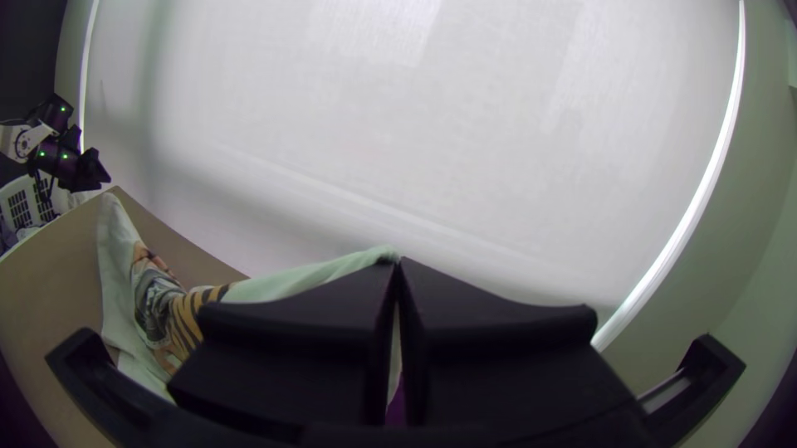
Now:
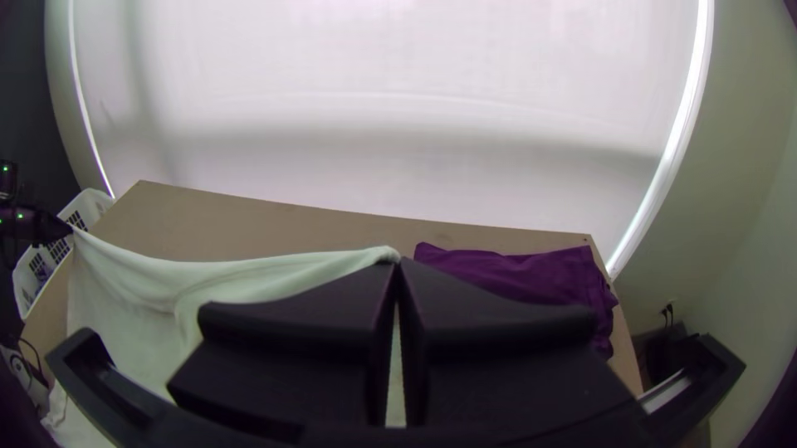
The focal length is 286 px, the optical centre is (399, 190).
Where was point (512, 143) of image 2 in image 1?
[490, 285]
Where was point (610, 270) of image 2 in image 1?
hidden
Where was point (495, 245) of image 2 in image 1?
hidden
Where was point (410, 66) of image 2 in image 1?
[423, 200]
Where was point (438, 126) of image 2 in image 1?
[430, 258]
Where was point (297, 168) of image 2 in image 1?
[281, 250]
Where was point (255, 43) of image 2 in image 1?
[275, 114]
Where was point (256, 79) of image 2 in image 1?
[265, 151]
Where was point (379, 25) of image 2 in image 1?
[408, 151]
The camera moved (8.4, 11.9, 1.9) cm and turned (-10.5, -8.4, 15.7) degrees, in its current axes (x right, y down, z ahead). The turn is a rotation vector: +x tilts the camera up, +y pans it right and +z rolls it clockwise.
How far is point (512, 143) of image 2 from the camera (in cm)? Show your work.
Same point in image 1: (490, 285)
Lens distortion: too large to triangulate
Depth by eye ≈ 51.3 cm
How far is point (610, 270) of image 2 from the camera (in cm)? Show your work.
Same point in image 1: hidden, so can't triangulate
Depth by eye ≈ 68.2 cm
